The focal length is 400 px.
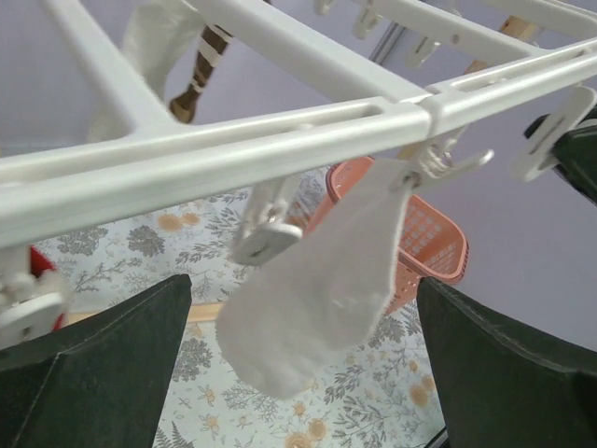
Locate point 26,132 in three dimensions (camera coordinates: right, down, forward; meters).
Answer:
(-0.436, -0.147, 0.651)

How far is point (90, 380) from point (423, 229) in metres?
0.805

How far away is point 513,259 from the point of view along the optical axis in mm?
830

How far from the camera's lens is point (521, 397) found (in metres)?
0.074

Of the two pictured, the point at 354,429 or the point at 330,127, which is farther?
the point at 354,429

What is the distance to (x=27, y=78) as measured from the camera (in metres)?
0.591

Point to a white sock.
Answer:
[313,289]

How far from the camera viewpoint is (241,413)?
21.41 inches

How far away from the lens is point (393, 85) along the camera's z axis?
5.69 inches

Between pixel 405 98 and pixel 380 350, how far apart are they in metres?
0.659

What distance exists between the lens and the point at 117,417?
9.4 centimetres

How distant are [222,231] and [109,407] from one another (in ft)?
2.153

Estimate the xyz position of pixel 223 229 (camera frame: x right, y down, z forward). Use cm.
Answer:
(-13.7, 1.0, 74.3)

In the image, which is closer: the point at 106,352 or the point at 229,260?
the point at 106,352

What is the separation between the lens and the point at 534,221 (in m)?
0.789

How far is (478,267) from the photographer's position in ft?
2.919

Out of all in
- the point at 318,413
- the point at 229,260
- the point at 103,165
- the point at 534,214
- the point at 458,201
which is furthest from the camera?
the point at 458,201
